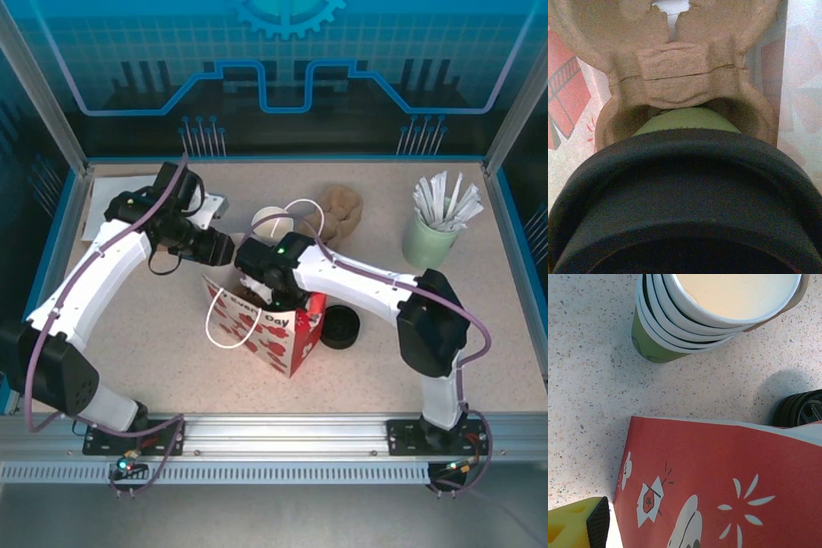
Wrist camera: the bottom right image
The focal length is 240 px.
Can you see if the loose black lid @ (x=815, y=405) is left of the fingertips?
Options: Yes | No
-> No
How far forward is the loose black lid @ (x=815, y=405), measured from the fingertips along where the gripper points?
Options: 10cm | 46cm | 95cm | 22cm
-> 22cm
